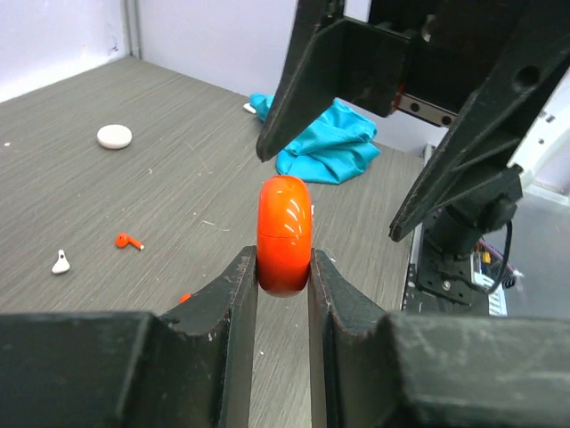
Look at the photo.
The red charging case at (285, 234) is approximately twenty millimetres in width.
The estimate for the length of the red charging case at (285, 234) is forty-five millimetres.
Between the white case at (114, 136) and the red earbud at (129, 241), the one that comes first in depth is the red earbud.
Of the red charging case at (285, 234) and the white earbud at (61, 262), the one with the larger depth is the white earbud.
